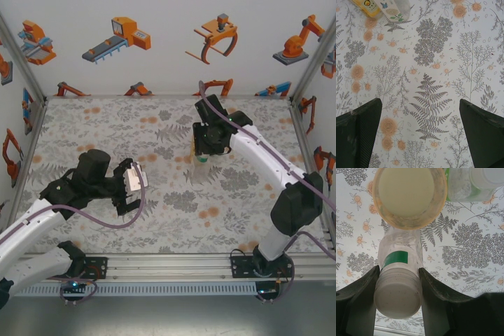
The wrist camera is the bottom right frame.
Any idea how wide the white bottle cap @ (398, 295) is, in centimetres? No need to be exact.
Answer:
It measures about 4 cm.
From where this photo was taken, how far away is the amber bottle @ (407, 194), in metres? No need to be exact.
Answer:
It's about 0.07 m away.
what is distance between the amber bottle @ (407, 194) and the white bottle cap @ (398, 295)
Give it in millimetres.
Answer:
~75 mm
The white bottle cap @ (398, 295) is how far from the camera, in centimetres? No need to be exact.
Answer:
About 11 cm from the camera.
